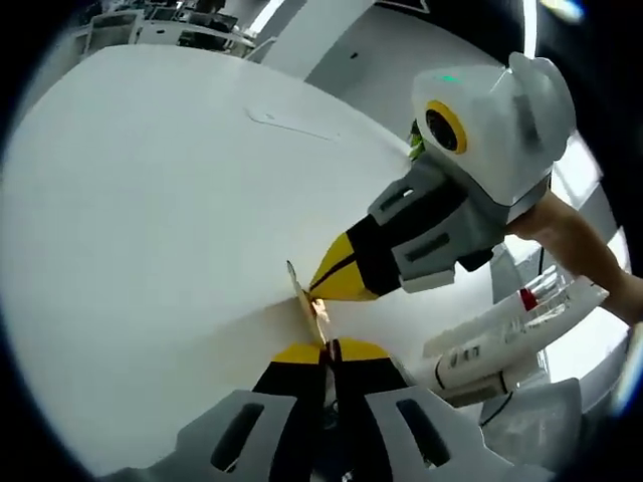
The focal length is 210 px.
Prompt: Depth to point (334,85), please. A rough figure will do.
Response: Point (334,85) sits about 260 centimeters away.

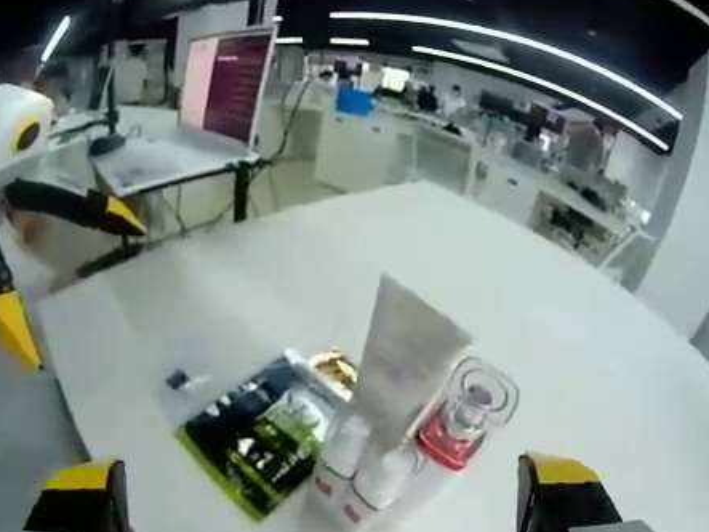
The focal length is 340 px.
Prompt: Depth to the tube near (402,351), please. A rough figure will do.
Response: The tube near (402,351) sits about 18 centimeters away.

